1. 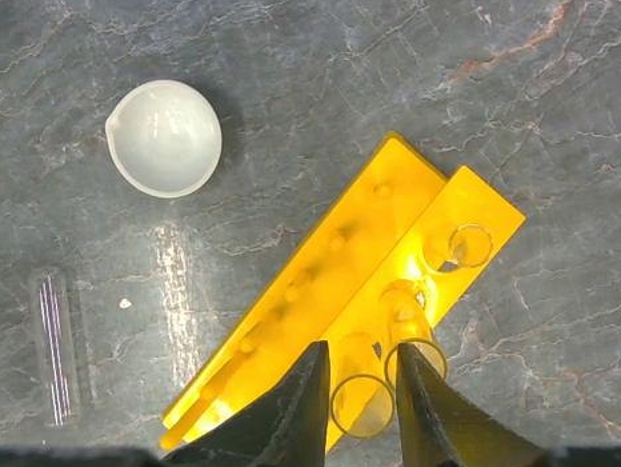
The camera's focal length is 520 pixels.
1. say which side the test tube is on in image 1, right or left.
Left
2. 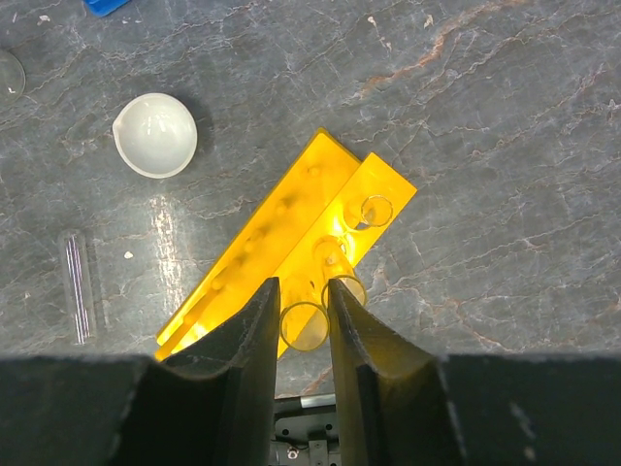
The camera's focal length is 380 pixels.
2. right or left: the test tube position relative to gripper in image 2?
Left
